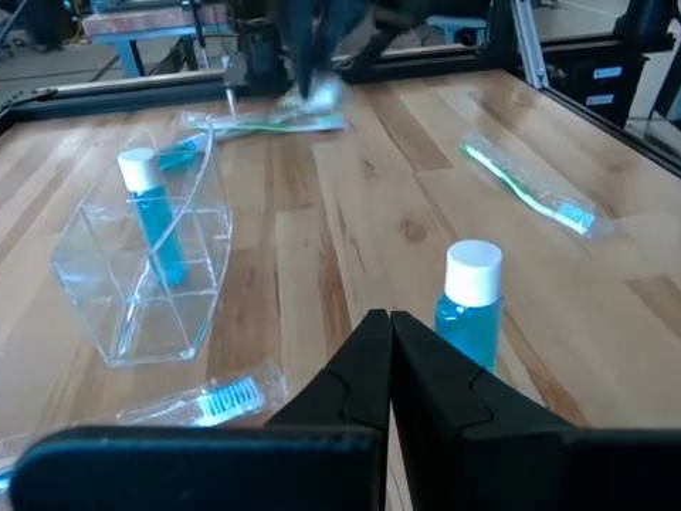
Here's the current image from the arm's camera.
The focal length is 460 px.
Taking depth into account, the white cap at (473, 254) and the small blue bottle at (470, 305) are 2.3 cm apart.
